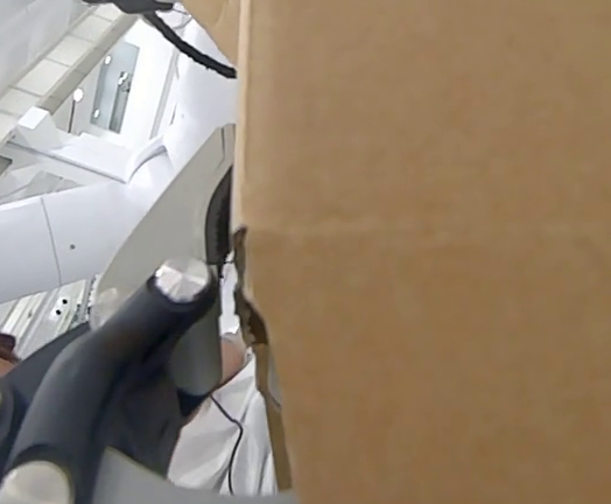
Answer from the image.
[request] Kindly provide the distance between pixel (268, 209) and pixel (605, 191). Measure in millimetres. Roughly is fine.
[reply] About 41 mm.
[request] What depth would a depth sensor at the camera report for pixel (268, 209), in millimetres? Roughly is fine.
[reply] About 65 mm.
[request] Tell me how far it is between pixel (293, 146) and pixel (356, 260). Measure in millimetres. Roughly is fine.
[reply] I'd say 16 mm.
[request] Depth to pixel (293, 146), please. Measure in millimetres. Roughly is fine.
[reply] Estimated at 67 mm.
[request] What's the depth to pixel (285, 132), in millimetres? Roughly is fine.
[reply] Estimated at 68 mm.
